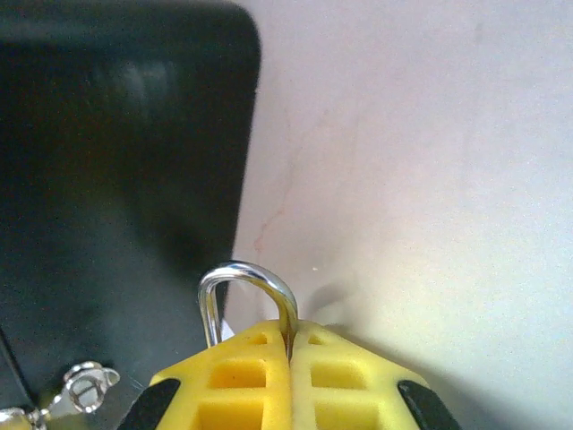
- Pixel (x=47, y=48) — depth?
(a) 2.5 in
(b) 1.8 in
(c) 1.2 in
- a
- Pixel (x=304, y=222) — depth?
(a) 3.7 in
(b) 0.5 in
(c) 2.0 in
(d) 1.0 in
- a
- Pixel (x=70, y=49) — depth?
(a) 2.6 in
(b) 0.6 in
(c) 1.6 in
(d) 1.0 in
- a
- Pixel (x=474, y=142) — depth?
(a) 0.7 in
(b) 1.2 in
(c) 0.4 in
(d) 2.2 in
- d
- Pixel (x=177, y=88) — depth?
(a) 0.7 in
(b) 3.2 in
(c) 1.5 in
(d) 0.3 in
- b
